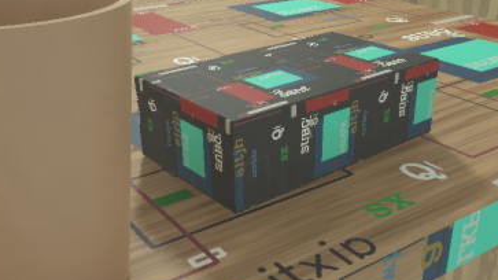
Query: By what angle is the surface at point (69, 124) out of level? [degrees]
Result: 83 deg
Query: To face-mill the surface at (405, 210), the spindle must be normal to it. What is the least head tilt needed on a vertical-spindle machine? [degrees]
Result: 0 deg
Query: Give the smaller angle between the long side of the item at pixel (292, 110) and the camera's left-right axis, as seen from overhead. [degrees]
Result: 39 deg
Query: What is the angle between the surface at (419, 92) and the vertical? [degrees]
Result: 0 deg
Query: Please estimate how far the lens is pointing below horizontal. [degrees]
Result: 24 deg
